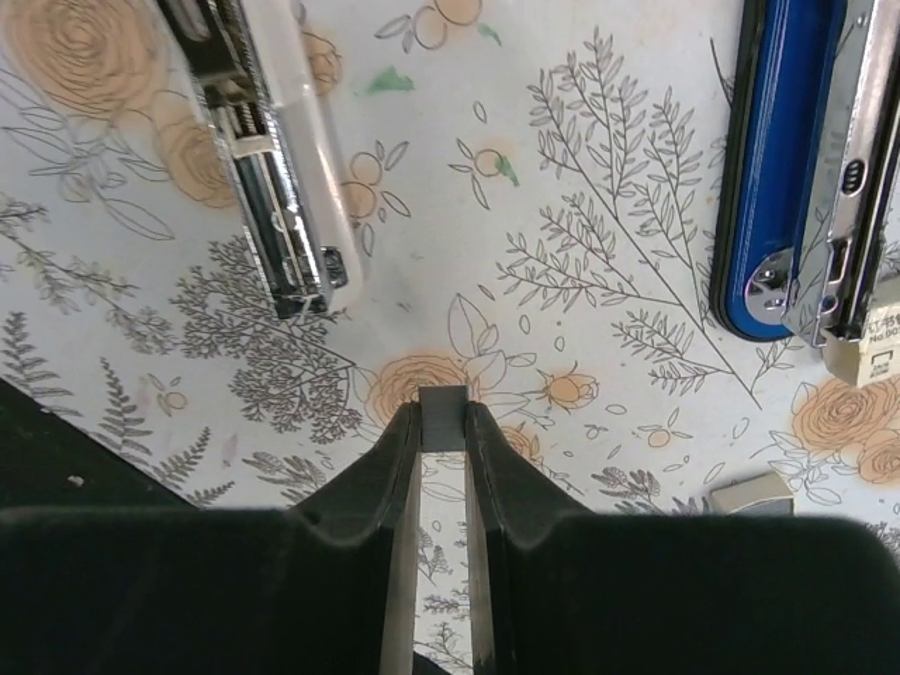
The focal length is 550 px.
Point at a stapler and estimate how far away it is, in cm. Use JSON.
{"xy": [248, 66], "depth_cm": 12.1}
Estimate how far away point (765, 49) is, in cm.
14.5
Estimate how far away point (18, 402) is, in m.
0.200
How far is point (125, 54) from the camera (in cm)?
14.5
